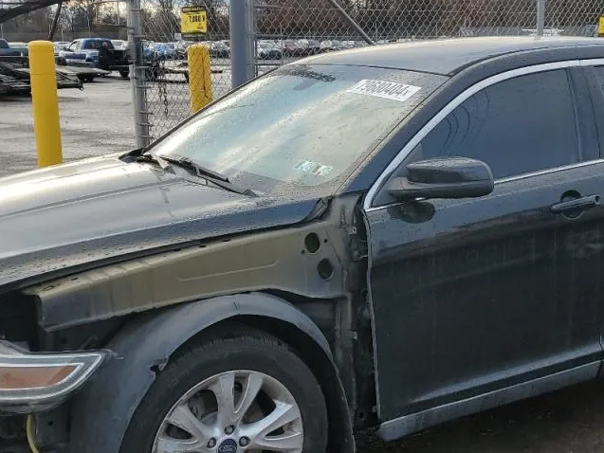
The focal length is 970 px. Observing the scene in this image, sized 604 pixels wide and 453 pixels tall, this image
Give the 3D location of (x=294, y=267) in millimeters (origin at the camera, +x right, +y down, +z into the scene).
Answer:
(-26, 144, 3387)

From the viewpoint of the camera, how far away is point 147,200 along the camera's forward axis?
368 centimetres

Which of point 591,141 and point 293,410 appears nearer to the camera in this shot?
point 293,410

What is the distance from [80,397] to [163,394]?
0.26 metres

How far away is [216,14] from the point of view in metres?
8.70

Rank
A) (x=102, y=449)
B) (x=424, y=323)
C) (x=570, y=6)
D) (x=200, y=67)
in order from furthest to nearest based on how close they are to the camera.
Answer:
(x=570, y=6), (x=200, y=67), (x=424, y=323), (x=102, y=449)

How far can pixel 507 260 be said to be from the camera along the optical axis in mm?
3792

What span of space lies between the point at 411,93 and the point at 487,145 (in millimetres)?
366

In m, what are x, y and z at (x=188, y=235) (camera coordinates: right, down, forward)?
(-0.38, 0.03, 3.29)

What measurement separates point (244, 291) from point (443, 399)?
3.12 ft

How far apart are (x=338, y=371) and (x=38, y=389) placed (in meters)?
1.08

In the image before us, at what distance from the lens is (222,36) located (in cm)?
875

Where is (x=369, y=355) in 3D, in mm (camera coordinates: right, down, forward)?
(246, 474, 3531)

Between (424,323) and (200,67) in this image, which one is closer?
(424,323)

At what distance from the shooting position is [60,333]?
3041mm

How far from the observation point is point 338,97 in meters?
4.16

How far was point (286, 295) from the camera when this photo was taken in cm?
339

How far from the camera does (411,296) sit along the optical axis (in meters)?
3.57

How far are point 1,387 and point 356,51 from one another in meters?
2.45

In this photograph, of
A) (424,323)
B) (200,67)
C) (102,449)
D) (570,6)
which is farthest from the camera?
(570,6)

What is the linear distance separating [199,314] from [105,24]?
14.9 m

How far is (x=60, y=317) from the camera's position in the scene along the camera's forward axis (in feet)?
9.87

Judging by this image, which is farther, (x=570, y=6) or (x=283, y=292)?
(x=570, y=6)
